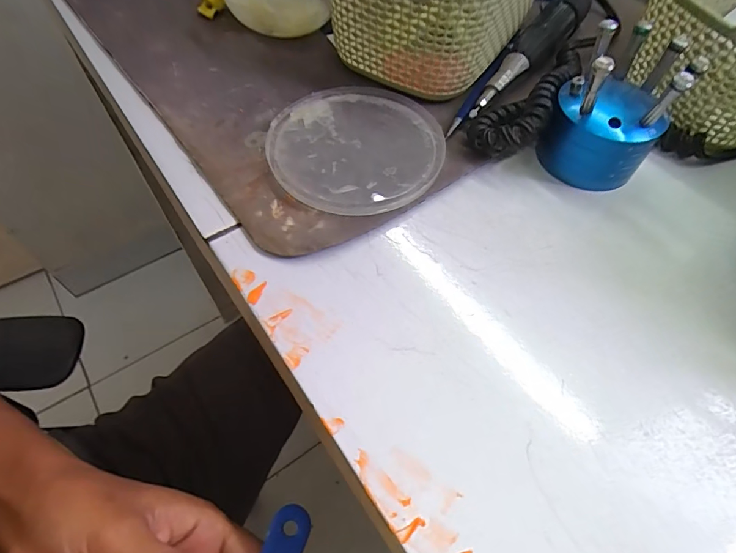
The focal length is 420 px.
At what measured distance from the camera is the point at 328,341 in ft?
0.650

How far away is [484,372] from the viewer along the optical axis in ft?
0.631

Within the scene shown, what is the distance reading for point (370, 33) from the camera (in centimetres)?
26.2

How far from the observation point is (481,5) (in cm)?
22.6

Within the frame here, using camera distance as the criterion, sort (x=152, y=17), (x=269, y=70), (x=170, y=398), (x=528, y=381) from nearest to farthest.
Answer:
1. (x=528, y=381)
2. (x=269, y=70)
3. (x=152, y=17)
4. (x=170, y=398)

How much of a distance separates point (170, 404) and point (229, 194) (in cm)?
32.8

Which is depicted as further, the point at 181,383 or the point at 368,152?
the point at 181,383

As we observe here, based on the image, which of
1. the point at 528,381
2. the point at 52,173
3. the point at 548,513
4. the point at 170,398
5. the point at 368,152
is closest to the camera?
the point at 548,513

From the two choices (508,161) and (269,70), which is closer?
(508,161)

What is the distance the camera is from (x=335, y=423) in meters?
0.178

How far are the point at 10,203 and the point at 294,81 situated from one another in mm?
861

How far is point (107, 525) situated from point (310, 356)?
0.127m

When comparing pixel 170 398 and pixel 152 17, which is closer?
pixel 152 17

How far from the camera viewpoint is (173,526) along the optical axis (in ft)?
0.740

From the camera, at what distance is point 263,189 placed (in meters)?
0.242

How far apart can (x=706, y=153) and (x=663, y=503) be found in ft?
0.698

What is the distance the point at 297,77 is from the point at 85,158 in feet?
2.205

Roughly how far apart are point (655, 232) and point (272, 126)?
23.1 centimetres

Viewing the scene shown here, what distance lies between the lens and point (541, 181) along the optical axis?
0.256 meters

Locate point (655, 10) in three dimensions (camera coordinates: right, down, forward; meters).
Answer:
(0.174, -0.161, 0.257)

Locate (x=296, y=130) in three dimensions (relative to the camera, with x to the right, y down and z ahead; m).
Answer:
(-0.044, -0.090, 0.262)

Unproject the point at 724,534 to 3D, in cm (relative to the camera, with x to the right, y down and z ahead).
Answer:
(13.3, 9.6, 15.9)

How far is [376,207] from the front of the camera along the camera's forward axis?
0.233 metres
